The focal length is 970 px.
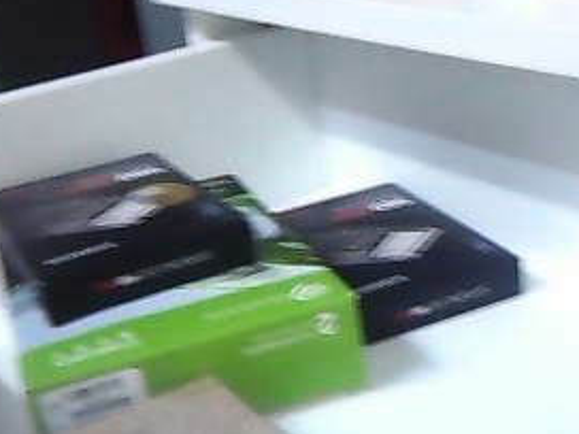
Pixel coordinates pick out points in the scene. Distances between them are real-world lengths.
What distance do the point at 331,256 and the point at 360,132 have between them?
4.94 inches

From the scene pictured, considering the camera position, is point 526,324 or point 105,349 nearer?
point 105,349

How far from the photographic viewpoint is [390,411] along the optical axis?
0.418 metres

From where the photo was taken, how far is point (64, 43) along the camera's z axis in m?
1.836

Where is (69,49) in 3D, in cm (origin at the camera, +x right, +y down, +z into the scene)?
(-40.3, -30.4, 184.4)

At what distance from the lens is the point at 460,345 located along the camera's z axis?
464mm

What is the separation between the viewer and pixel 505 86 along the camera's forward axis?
499mm

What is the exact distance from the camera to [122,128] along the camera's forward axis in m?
0.575

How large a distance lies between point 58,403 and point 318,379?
0.369 feet

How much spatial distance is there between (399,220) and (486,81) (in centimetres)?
9.2

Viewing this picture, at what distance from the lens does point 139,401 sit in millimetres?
395

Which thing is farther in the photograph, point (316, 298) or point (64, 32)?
point (64, 32)

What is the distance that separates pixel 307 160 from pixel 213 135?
0.239 ft

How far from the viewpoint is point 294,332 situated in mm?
414

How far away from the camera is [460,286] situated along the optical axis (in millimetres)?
486

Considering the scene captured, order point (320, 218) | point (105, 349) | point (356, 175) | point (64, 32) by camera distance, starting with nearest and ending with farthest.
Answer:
point (105, 349)
point (320, 218)
point (356, 175)
point (64, 32)

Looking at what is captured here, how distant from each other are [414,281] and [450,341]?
1.37 inches

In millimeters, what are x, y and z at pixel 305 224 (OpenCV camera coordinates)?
(9, 4, 560)

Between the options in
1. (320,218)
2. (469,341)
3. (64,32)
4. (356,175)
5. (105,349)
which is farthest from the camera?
(64,32)

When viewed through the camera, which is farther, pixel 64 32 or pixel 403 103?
pixel 64 32

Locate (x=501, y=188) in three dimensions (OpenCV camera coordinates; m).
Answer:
(0.115, -0.016, 0.523)

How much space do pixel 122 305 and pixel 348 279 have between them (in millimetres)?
117

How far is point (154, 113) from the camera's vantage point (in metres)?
0.583
